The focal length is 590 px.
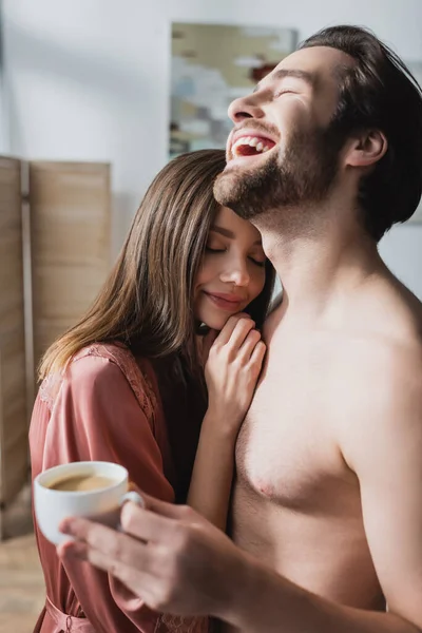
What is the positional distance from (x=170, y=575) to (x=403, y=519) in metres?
0.36

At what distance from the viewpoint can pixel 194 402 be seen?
1.32m

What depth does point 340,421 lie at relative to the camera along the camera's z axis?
0.92 m

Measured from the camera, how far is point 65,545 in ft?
2.11

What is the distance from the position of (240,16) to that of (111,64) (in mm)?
699

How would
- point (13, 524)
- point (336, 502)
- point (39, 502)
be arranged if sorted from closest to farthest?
1. point (39, 502)
2. point (336, 502)
3. point (13, 524)

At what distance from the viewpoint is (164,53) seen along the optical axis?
3.01 meters

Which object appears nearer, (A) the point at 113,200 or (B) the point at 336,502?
(B) the point at 336,502

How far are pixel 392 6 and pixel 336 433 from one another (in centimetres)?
289

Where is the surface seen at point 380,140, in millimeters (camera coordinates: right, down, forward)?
(291, -302, 1019)

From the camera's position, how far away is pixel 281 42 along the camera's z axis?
9.94 feet

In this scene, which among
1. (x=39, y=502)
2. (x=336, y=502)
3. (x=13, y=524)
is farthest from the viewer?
(x=13, y=524)

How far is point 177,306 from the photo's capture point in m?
1.20

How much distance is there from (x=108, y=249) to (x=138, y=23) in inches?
46.2

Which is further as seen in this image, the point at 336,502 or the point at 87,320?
the point at 87,320

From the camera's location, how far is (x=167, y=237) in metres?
1.19

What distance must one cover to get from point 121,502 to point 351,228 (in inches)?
24.7

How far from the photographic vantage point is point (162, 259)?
1194 millimetres

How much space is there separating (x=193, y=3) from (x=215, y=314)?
234 centimetres

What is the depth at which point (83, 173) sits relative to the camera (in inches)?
108

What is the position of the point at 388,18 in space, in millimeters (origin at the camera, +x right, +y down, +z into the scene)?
(925, -1551, 3084)

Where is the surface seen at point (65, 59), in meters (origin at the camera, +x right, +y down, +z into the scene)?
(-0.73, -1.30, 2.99)

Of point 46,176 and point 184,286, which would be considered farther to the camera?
point 46,176
